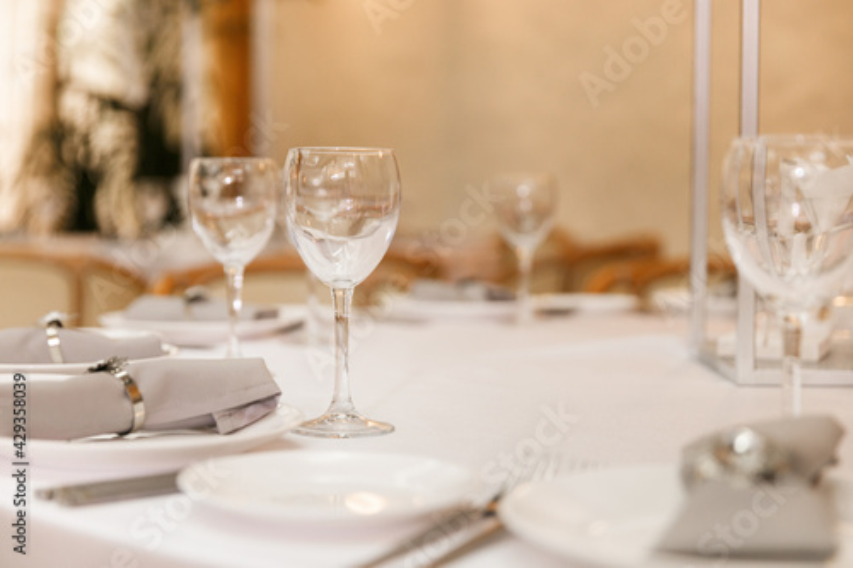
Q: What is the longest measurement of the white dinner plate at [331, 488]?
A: 16.4 centimetres
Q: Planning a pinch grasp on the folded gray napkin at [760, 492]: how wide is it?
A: 9.7 centimetres
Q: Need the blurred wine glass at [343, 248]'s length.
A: 19.0 centimetres
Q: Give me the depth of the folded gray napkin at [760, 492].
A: 81.8 centimetres
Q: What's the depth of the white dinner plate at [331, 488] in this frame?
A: 92.5 centimetres
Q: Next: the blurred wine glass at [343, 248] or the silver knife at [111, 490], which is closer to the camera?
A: the silver knife
